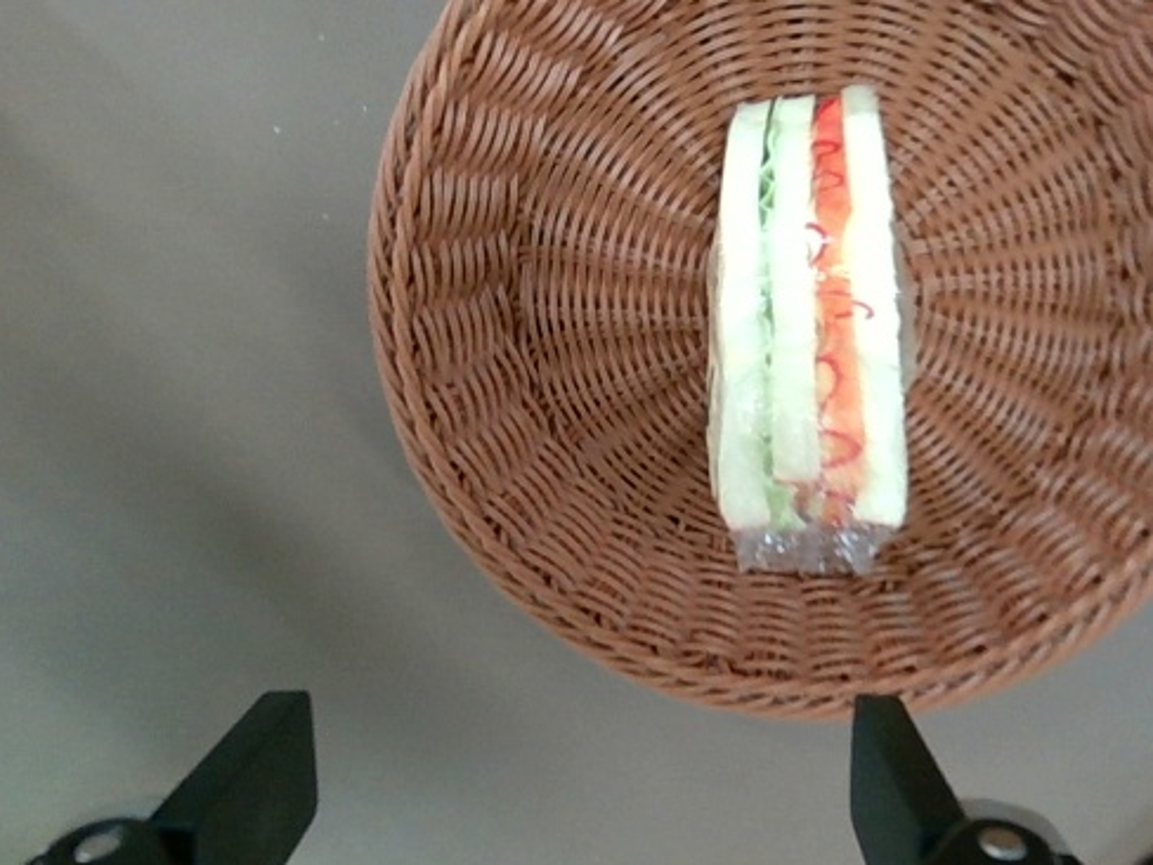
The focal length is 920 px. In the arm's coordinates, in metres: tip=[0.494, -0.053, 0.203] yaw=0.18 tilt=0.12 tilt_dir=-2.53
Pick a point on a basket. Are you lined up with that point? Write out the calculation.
Basket: pixel (1095, 154)
Spot straight below the gripper: (677, 446)
Error right in the image ≈ 0.143 m
Error up in the image ≈ 0.105 m
Image right, in the arm's axes = (cos(yaw), sin(yaw)) = (cos(0.18), sin(0.18)) = (0.984, 0.179)
Image up, in the arm's axes = (-sin(yaw), cos(yaw)) = (-0.179, 0.984)
Move = error right × image right + error up × image up = 0.143 × (0.984, 0.179) + 0.105 × (-0.179, 0.984) = (0.122, 0.129) m
Target = tip + move = (0.494, -0.053) + (0.122, 0.129) = (0.616, 0.076) m
Distance to move = √(0.122² + 0.129²) = 0.178 m
Lined up (within 0.02 m)? 0.178 ≥ 0.02, so no
